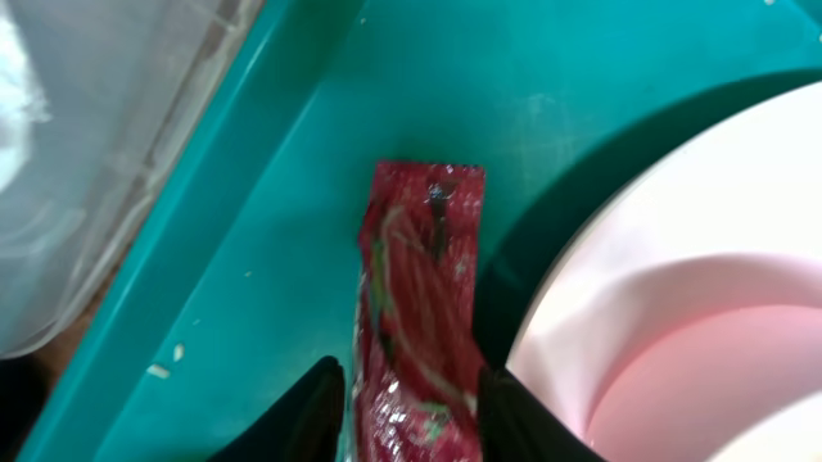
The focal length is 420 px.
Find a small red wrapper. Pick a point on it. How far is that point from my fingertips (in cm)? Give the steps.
Where the fingertips would meet: at (408, 379), depth ≈ 9.5 cm
Small red wrapper: at (418, 358), depth ≈ 10.1 cm
Ahead = object depth - fingertip depth = 10.1 - 9.5 = 0.6 cm
Right of the fingertips ≈ 0.2 cm
Down from the fingertips ≈ -0.3 cm
Distance = sqrt(ahead^2 + right^2 + down^2) = sqrt(0.6^2 + 0.2^2 + (-0.3)^2) = 0.7 cm
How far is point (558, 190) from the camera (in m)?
0.119
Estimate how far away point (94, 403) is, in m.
0.127
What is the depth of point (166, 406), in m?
0.136
